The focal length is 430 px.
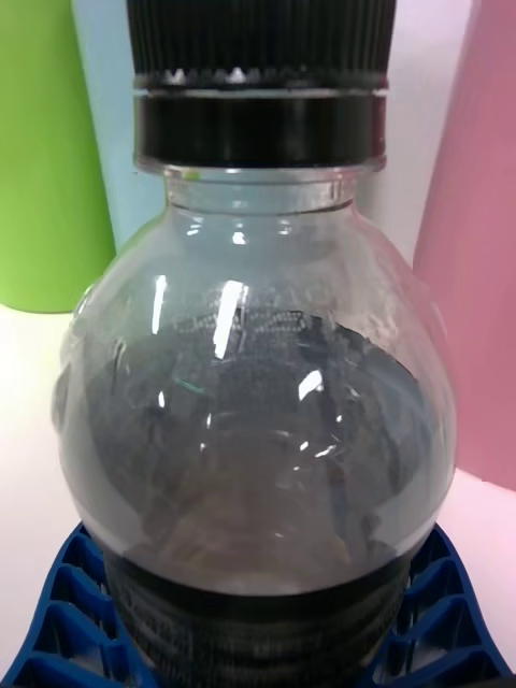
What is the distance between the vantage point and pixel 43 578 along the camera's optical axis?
0.599ft

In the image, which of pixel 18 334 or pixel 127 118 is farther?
pixel 18 334

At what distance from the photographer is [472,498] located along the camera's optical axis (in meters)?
0.222

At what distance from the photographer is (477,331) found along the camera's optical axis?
0.201 m

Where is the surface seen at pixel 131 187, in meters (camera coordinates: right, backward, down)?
(-0.073, -0.252, -0.096)

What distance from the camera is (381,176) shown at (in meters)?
0.326

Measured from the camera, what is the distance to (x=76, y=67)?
0.908 ft

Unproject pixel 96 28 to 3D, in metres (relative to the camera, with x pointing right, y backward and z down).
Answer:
(-0.079, -0.210, -0.160)

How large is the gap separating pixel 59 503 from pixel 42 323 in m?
0.196

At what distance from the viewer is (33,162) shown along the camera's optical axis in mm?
300

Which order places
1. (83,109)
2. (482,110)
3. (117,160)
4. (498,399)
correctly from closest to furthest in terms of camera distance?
(482,110) < (498,399) < (117,160) < (83,109)

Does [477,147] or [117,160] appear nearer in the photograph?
[477,147]

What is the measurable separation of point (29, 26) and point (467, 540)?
0.378 m

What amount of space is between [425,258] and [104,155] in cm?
19.6

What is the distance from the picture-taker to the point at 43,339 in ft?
1.115

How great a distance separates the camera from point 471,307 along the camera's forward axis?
199 millimetres

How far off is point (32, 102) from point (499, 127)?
280 mm

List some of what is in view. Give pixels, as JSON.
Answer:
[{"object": "bottle", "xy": [258, 409]}]
